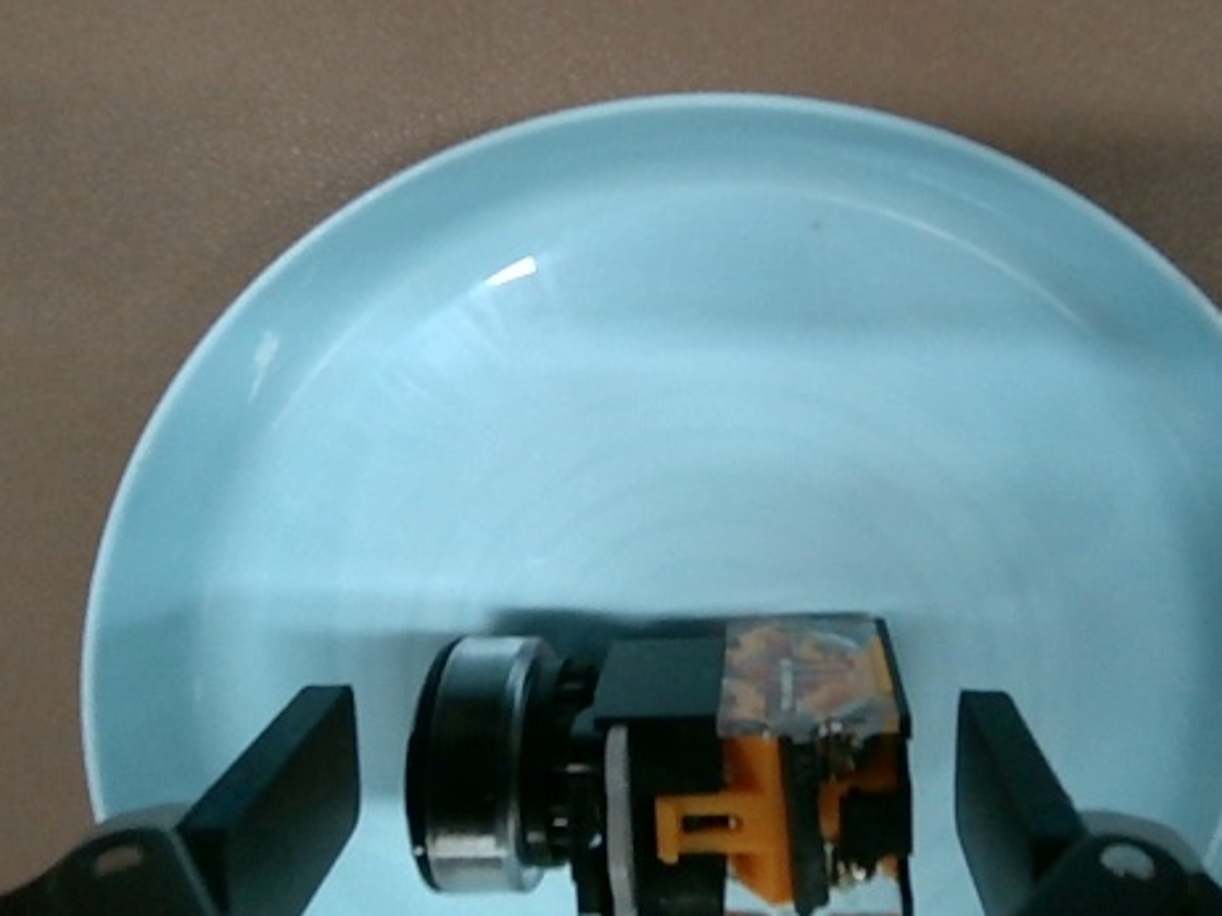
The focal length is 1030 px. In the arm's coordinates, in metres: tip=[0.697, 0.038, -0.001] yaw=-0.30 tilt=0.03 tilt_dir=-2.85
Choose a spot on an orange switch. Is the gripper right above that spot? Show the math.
Orange switch: at (708, 803)
Spot straight below the gripper: (656, 746)
Error right in the picture ≈ 0.011 m
Error up in the picture ≈ 0.010 m, ignoring height (the point only appears below the landing spot because of the viewpoint)
Picture right, in the arm's axes = (cos(yaw), sin(yaw)) = (cos(-0.30), sin(-0.30)) = (0.955, -0.296)
Picture up, in the arm's axes = (-sin(yaw), cos(yaw)) = (0.296, 0.955)
Move = error right × picture right + error up × picture up = 0.011 × (0.955, -0.296) + 0.010 × (0.296, 0.955) = (0.013, 0.006) m
Target = tip + move = (0.697, 0.038) + (0.013, 0.006) = (0.710, 0.044) m
Distance to move = √(0.013² + 0.006²) = 0.014 m
Lined up (within 0.02 m)? 0.014 < 0.02, so yes
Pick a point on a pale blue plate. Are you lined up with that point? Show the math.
Pale blue plate: at (740, 244)
Spot straight below the gripper: (656, 746)
Error right in the picture ≈ 0.015 m
Error up in the picture ≈ 0.080 m
Picture right, in the arm's axes = (cos(yaw), sin(yaw)) = (cos(-0.30), sin(-0.30)) = (0.955, -0.296)
Picture up, in the arm's axes = (-sin(yaw), cos(yaw)) = (0.296, 0.955)
Move = error right × picture right + error up × picture up = 0.015 × (0.955, -0.296) + 0.080 × (0.296, 0.955) = (0.038, 0.072) m
Target = tip + move = (0.697, 0.038) + (0.038, 0.072) = (0.735, 0.110) m
Distance to move = √(0.038² + 0.072²) = 0.081 m
Lined up (within 0.02 m)? 0.081 ≥ 0.02, so no
